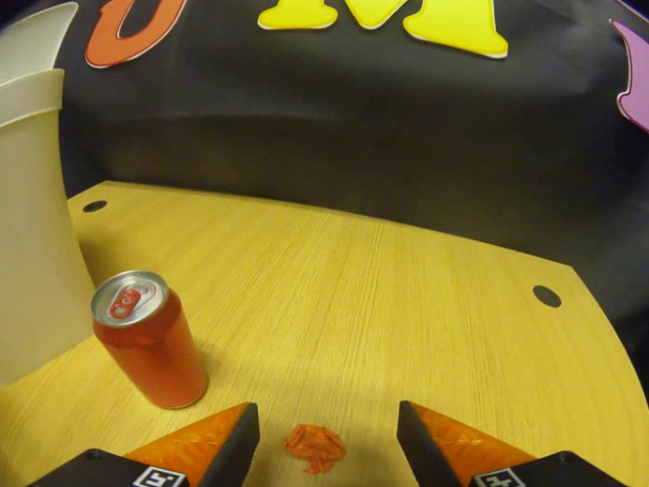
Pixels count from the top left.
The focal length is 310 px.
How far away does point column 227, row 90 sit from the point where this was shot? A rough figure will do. 42cm
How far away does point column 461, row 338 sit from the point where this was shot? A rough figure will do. 30cm
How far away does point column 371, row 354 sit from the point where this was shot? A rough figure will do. 27cm
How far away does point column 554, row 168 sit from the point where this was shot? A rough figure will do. 37cm
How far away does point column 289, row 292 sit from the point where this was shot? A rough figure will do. 34cm
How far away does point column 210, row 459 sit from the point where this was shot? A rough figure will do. 8cm
